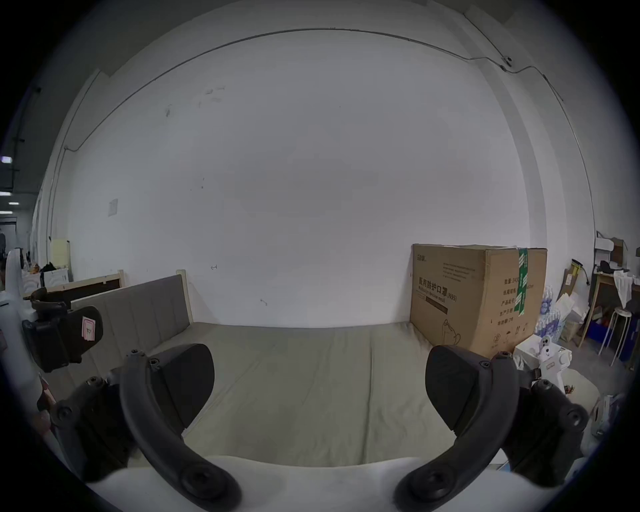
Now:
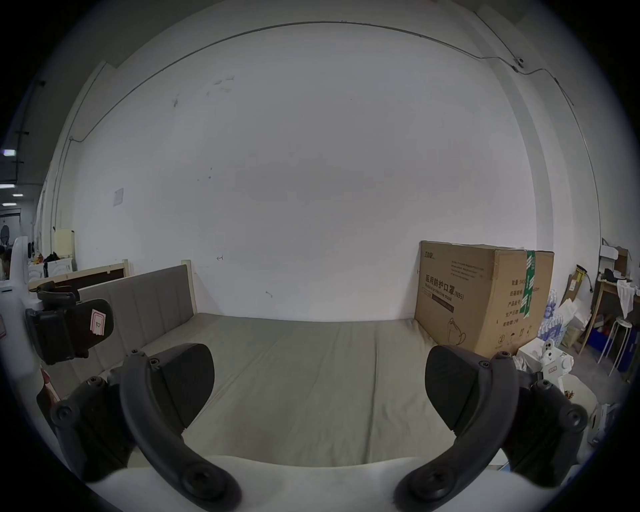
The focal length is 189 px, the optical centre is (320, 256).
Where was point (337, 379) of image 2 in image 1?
[332, 384]
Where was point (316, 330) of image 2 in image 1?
[311, 336]
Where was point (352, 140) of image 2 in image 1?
[341, 146]
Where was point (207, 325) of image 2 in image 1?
[204, 333]
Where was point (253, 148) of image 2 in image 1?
[244, 157]
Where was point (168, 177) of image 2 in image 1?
[161, 188]
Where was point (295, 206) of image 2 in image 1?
[286, 214]
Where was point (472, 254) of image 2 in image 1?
[463, 255]
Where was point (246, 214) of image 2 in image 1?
[239, 223]
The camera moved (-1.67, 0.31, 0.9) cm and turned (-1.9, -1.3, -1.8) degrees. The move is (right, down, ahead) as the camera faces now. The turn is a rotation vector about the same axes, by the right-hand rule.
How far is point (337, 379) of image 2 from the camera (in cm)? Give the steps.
In image 1: (332, 384)
Lens distortion: too large to triangulate
Depth by eye: about 59.1 cm
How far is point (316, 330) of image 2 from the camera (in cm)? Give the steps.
In image 1: (311, 336)
Lens distortion: small
Without the rotation = (311, 336) rotated by (1.9, 1.3, 1.8) degrees = (313, 328)
Disparity in x = 313 - 316 = -3 px, too small to triangulate
Depth by eye: about 98.7 cm
